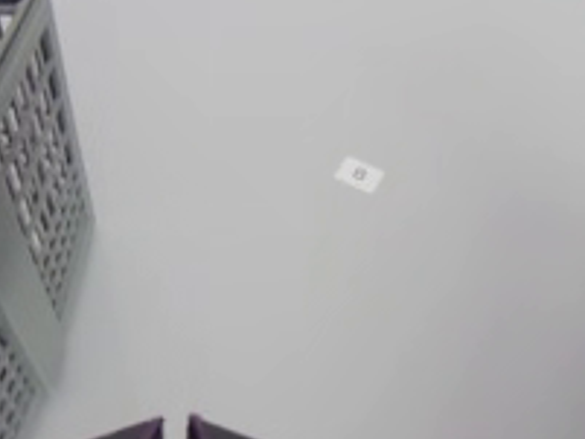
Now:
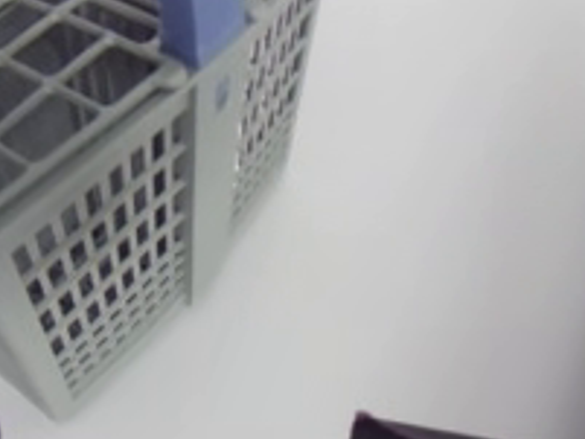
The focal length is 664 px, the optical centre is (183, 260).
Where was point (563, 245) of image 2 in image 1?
out of view
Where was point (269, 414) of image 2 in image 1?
out of view
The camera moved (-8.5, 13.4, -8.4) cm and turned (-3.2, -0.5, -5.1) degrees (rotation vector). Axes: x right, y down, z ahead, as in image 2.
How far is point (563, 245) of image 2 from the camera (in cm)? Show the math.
Match in image 1: out of view, so can't triangulate
Depth ≈ 25.6 cm
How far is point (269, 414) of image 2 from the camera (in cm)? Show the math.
Match in image 1: out of view, so can't triangulate
Depth ≈ 22.2 cm
